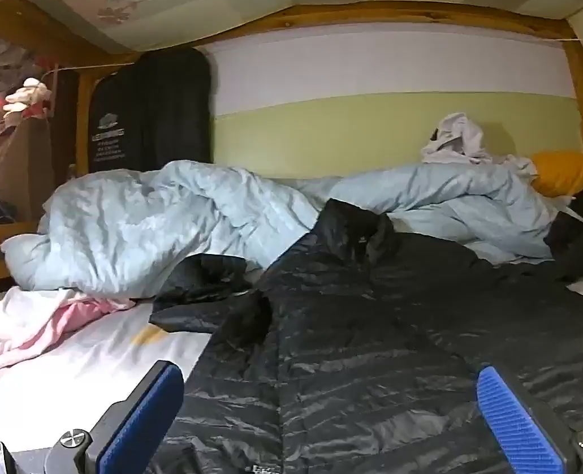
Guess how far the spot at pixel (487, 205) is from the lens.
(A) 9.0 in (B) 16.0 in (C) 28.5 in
C
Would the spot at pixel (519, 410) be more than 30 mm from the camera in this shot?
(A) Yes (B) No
A
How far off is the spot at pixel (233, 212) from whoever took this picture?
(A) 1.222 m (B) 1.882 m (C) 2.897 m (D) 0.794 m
D
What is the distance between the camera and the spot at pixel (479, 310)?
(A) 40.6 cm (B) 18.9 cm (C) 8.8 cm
A
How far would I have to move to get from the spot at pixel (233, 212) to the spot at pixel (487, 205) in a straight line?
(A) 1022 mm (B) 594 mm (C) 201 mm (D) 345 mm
B
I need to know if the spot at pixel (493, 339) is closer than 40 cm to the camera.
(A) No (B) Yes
B
